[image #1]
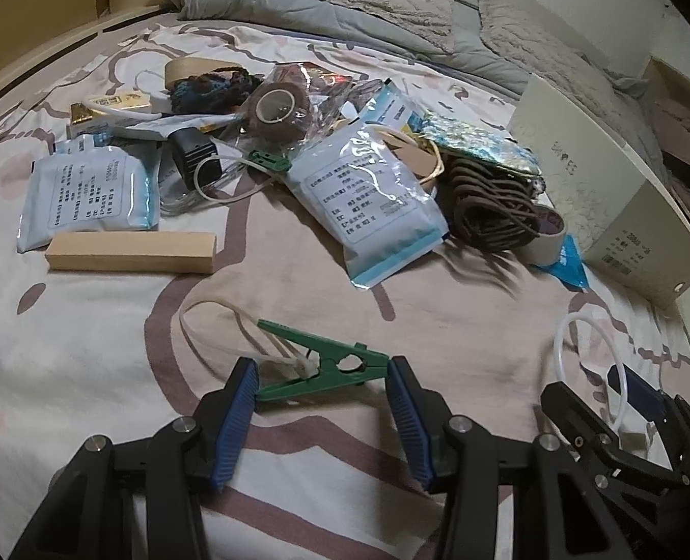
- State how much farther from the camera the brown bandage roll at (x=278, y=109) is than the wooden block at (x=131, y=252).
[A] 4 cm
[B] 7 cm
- [B]
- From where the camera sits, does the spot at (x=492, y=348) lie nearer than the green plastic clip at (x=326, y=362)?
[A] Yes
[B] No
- [B]
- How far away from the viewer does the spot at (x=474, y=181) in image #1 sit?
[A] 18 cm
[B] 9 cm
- [A]
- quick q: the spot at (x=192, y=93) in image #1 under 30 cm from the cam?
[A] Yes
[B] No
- [A]
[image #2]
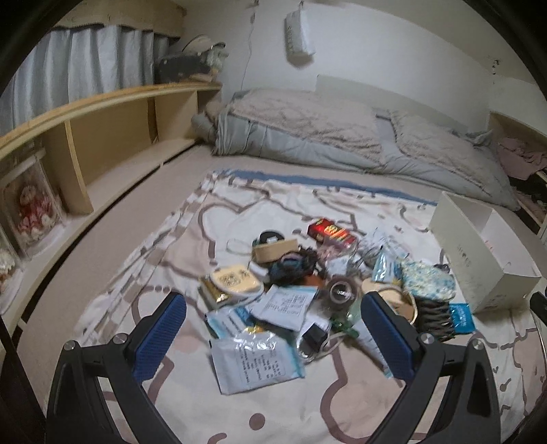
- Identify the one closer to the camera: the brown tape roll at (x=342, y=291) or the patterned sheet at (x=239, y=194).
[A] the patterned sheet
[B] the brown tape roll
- [B]
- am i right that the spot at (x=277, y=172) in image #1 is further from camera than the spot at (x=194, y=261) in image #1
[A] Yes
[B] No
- [A]
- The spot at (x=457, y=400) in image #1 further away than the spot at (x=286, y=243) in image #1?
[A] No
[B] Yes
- [A]
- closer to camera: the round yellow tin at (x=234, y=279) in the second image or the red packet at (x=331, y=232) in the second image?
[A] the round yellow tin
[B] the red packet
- [A]
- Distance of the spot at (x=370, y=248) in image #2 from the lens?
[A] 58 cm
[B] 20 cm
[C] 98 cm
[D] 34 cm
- [D]
